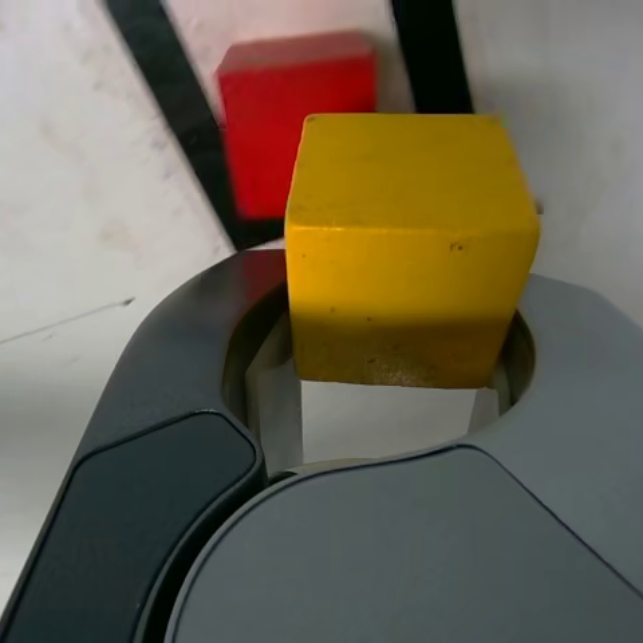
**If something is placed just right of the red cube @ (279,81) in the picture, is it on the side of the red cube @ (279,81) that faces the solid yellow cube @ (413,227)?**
Yes.

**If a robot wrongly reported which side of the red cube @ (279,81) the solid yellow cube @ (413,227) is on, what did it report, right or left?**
Left.

